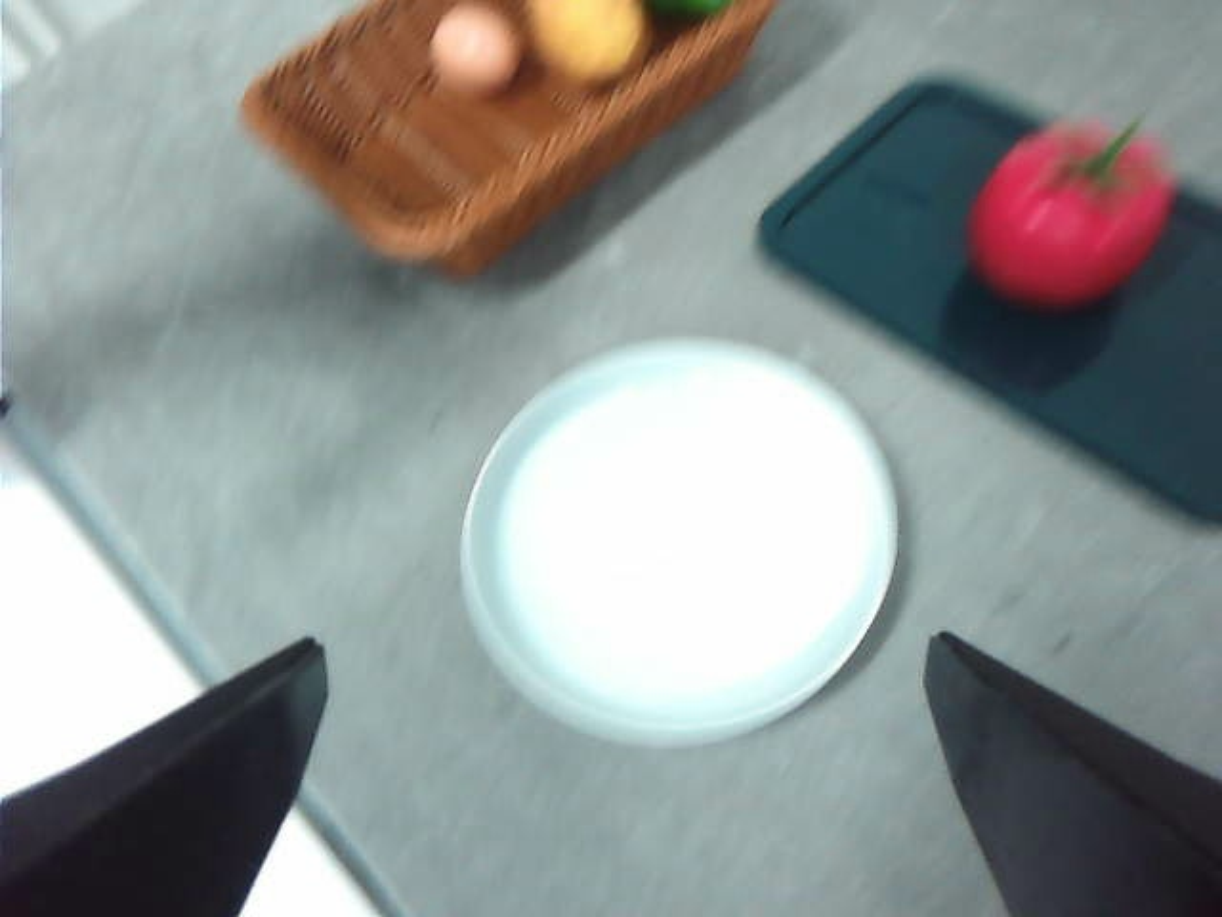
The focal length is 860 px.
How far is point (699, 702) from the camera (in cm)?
34.8
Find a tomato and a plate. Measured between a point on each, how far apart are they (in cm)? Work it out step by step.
Tomato: at (1066, 216), depth ~ 36.1 cm
Plate: at (678, 539), depth ~ 38.5 cm
Gap across the image ~ 21.1 cm
Depth gap = 38.5 - 36.1 = 2.4 cm
Distance = sqrt(gap across the image**2 + depth gap**2) = sqrt(21.1**2 + 2.4**2) = 21.2 cm
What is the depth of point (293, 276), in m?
0.506
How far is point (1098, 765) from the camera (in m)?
0.085
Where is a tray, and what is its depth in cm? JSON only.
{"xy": [1146, 381], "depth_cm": 38.5}
